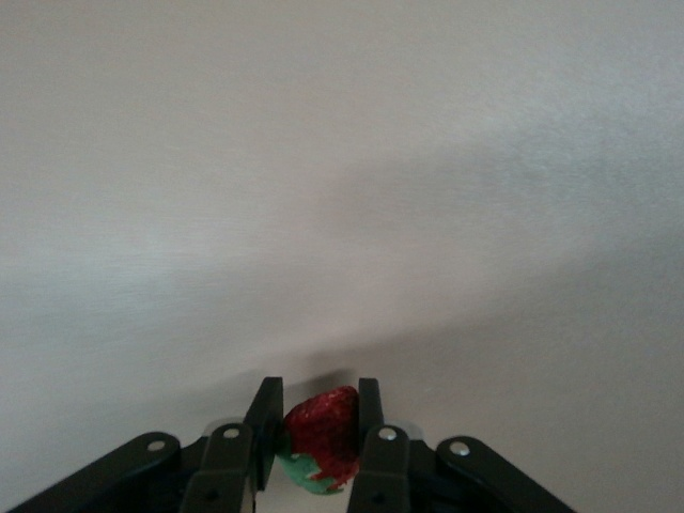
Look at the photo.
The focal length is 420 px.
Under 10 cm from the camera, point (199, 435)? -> No.
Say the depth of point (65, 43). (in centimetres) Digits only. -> 16.5
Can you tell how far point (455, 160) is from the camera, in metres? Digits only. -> 0.165
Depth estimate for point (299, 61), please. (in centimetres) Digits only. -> 16.3
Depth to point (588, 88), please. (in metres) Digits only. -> 0.161
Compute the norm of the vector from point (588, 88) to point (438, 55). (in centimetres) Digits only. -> 6.0
